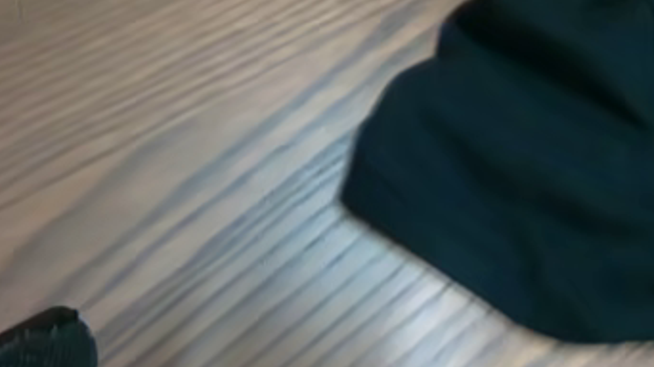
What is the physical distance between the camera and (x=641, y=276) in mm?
200

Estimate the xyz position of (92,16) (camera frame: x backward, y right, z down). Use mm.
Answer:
(-225, -83, -60)

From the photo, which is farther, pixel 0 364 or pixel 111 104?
pixel 111 104

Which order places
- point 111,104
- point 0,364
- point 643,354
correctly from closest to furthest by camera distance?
point 0,364 → point 643,354 → point 111,104

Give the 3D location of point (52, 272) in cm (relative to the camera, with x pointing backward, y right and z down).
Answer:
(-20.3, -8.4, 2.7)

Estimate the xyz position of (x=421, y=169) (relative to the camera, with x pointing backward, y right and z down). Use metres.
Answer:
(-0.209, 0.032, -0.005)

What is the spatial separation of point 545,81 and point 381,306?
0.099 m

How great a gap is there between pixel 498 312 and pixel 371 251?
4.5cm

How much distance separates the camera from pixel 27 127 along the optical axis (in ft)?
0.703

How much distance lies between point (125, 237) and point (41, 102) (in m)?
0.056

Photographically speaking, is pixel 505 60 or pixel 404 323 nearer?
pixel 404 323

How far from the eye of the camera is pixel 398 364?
0.196 m

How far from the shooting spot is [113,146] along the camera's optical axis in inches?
8.38

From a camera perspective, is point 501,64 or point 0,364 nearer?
point 0,364

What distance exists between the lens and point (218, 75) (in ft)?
0.720

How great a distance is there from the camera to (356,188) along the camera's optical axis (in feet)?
0.684

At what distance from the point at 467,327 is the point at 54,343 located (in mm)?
136

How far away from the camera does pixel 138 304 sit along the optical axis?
0.200 m

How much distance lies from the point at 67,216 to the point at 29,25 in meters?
0.072

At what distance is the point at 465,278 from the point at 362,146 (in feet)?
0.181

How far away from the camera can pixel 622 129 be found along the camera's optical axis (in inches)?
8.41

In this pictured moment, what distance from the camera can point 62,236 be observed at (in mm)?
205

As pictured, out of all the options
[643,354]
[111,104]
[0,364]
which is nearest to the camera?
[0,364]
